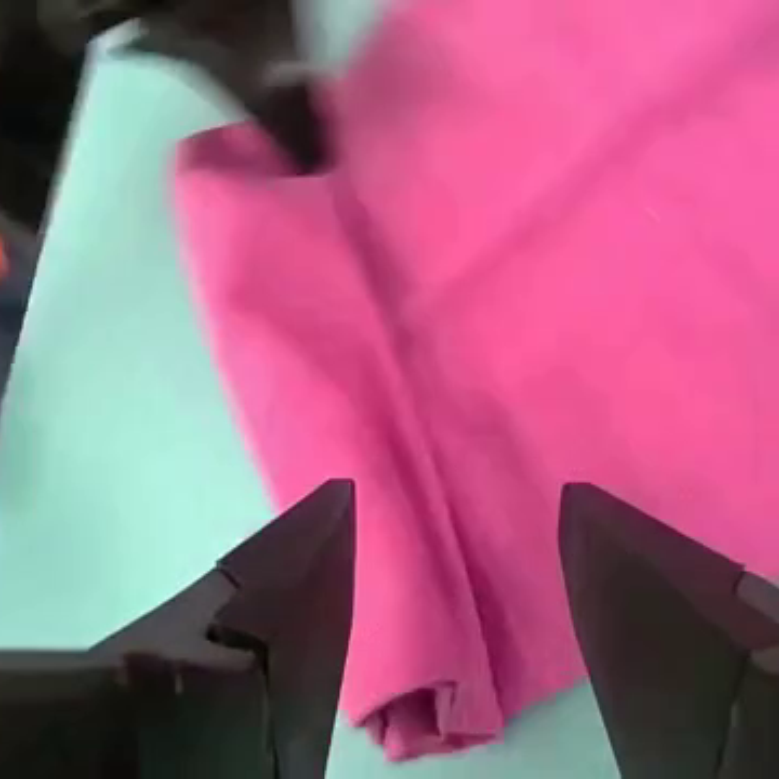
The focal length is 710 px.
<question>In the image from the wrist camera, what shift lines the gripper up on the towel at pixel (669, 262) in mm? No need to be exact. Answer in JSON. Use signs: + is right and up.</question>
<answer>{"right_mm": 66, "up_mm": 21}</answer>
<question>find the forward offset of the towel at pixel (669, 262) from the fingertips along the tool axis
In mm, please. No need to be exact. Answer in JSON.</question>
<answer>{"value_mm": 98}</answer>
